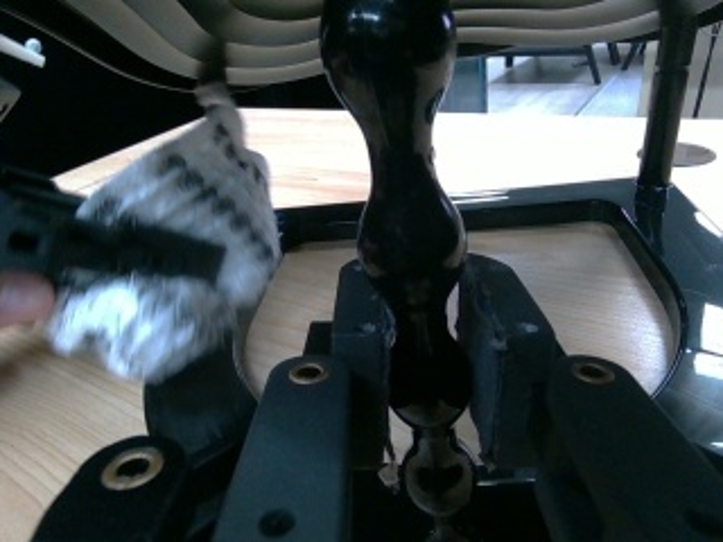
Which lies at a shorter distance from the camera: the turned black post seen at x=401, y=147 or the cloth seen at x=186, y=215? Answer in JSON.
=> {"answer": "turned black post"}
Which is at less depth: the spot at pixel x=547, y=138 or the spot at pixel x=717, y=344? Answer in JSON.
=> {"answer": "spot at pixel x=717, y=344"}
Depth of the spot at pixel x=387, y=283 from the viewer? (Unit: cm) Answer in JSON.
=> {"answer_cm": 8.3}
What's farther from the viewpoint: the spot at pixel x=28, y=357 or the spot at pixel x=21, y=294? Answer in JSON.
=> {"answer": "spot at pixel x=28, y=357"}
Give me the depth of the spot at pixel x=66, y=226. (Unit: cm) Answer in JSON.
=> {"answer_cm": 18.6}
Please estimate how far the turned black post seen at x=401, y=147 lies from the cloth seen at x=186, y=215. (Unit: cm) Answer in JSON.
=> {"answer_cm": 16.4}
